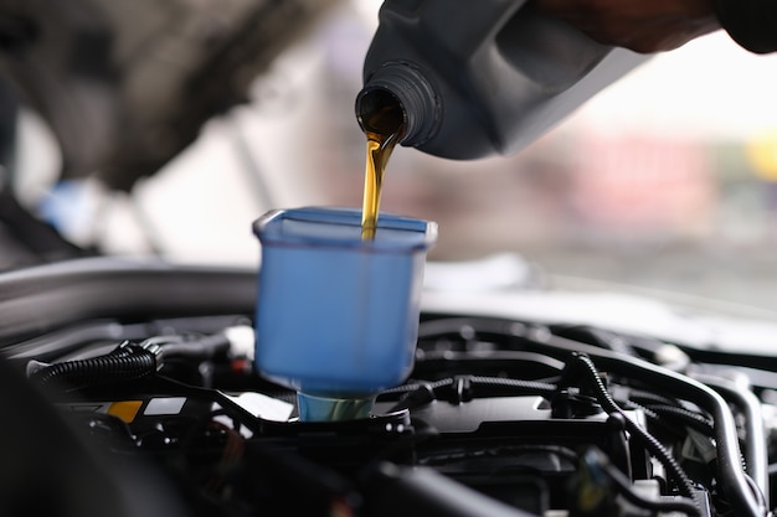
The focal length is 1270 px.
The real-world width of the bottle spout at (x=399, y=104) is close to 44 millimetres.
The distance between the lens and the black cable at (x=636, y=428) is 722 millimetres.
